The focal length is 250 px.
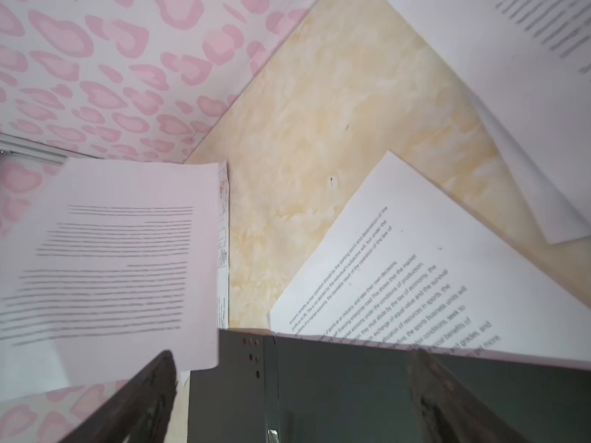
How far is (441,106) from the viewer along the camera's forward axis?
169 mm

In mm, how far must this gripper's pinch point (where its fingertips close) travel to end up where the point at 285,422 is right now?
186

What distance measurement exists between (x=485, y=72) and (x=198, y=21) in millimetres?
371

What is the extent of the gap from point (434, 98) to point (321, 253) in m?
0.14

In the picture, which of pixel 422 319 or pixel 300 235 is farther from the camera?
pixel 300 235

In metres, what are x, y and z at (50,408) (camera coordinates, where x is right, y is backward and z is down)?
(-0.577, -0.566, 0.413)

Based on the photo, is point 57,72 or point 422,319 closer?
point 422,319

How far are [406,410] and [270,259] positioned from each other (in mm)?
182

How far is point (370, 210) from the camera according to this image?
0.655 ft

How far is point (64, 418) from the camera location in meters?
0.58

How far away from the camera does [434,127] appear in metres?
0.17

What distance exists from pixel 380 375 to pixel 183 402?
1.378 ft

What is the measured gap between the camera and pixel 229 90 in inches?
18.49

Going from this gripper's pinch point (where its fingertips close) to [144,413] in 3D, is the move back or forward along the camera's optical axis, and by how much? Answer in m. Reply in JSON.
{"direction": "back", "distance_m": 0.021}

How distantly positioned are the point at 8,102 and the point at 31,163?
186mm

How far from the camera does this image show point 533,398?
0.382ft

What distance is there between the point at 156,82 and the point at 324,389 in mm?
525

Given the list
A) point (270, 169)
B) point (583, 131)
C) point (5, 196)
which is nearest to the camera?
point (583, 131)

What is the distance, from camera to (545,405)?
0.11 m

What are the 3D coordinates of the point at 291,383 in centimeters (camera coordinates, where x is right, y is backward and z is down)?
(-0.4, -23.4, 14.3)

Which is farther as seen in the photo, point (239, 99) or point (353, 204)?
point (239, 99)

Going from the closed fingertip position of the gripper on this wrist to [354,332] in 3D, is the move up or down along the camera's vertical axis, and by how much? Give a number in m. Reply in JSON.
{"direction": "down", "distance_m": 0.030}

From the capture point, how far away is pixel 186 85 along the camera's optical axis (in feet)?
1.51

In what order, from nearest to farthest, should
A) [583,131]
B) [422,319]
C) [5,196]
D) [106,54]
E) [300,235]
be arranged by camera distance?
[583,131] < [422,319] < [300,235] < [106,54] < [5,196]

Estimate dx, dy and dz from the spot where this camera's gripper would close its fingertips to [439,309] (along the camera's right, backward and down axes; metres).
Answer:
(0.091, -0.059, 0.000)

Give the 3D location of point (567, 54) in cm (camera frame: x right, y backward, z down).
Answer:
(13.4, -12.5, -7.8)

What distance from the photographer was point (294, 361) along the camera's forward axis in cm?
23.5
